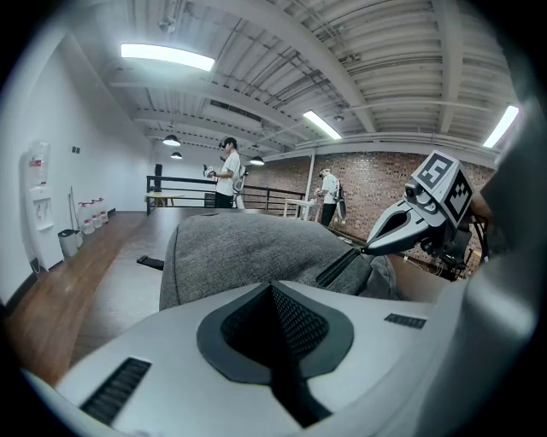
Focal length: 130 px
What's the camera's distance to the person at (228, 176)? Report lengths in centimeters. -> The distance from the camera to the person at (228, 176) is 174 centimeters.
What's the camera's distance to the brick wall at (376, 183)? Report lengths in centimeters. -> The distance from the camera to the brick wall at (376, 183) is 280 centimeters.
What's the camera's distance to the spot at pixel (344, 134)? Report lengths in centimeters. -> The distance from the camera to the spot at pixel (344, 134) is 340 centimeters.
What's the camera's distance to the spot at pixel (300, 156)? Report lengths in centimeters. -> The distance from the camera to the spot at pixel (300, 156) is 482 centimeters.
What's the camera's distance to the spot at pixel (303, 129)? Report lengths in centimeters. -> The distance from the camera to the spot at pixel (303, 129) is 354 centimeters.
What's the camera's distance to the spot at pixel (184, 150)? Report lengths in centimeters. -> The distance from the camera to the spot at pixel (184, 150) is 486 centimeters.
